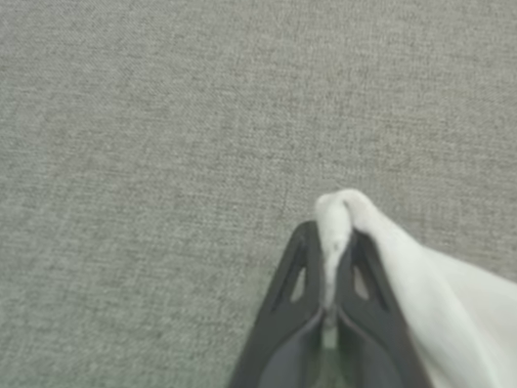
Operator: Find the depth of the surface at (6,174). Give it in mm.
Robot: 141 millimetres
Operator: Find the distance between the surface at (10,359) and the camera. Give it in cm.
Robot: 11.0 centimetres
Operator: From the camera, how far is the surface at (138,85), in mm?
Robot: 159 millimetres
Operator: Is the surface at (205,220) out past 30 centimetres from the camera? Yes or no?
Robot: no
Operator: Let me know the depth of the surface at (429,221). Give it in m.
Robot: 0.122 metres
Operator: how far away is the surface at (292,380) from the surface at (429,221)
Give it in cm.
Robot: 6.9 centimetres
